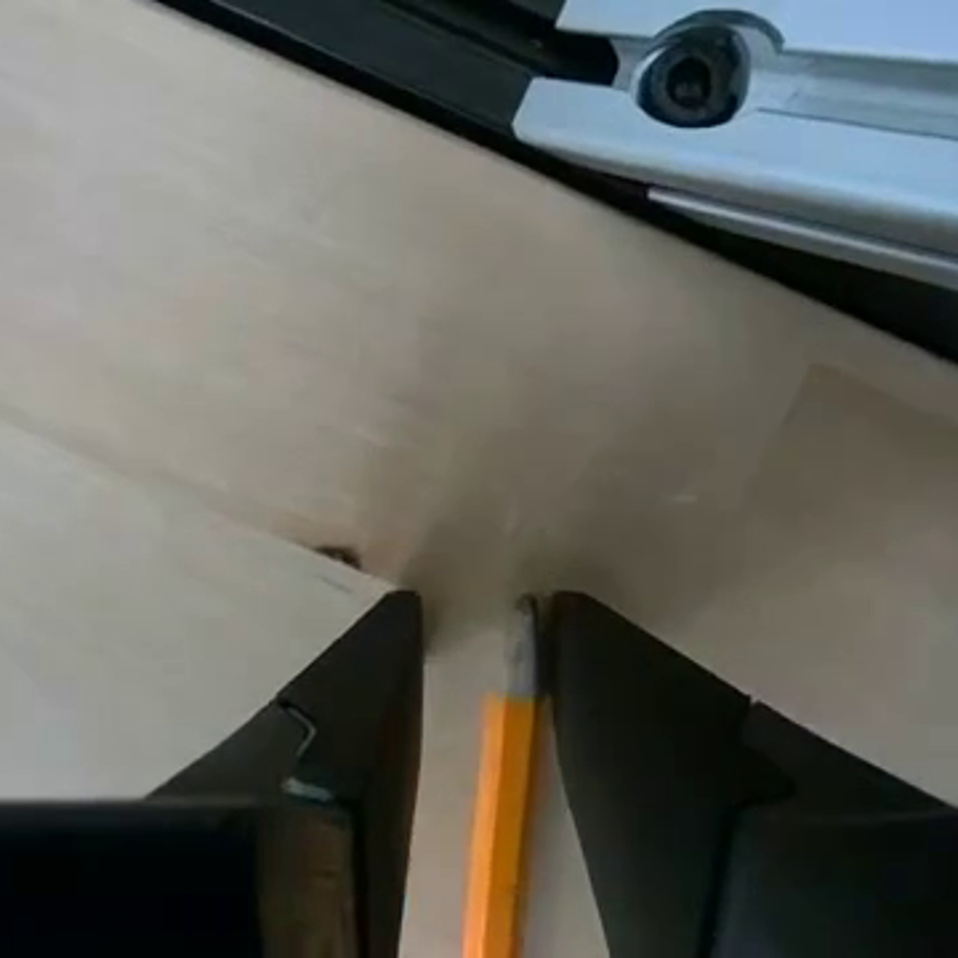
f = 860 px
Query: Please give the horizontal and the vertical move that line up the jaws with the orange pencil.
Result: Right 0.1 centimeters; down 0.9 centimeters
